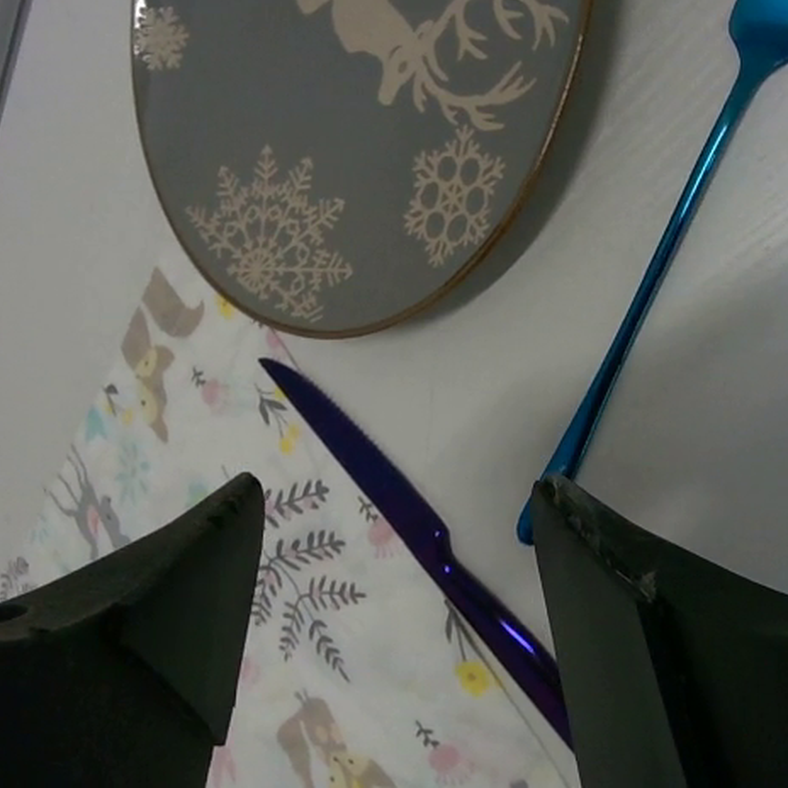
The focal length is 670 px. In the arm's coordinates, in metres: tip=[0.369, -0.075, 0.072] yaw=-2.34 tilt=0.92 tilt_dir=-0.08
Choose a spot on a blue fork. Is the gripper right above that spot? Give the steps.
Blue fork: pixel (669, 247)
Going straight down, the gripper lands at: (566, 421)
Error right in the picture ≈ 0.029 m
Error up in the picture ≈ 0.053 m
Picture right, in the arm's axes = (cos(yaw), sin(yaw)) = (cos(-2.34), sin(-2.34)) = (-0.696, -0.718)
Picture up, in the arm's axes = (-sin(yaw), cos(yaw)) = (0.718, -0.696)
Move = error right × picture right + error up × picture up = 0.029 × (-0.696, -0.718) + 0.053 × (0.718, -0.696) = (0.018, -0.058) m
Target = tip + move = (0.369, -0.075) + (0.018, -0.058) = (0.387, -0.133) m
Length of the move = √(0.018² + (-0.058)²) = 0.061 m
Lined up (within 0.02 m)? 0.061 ≥ 0.02, so no
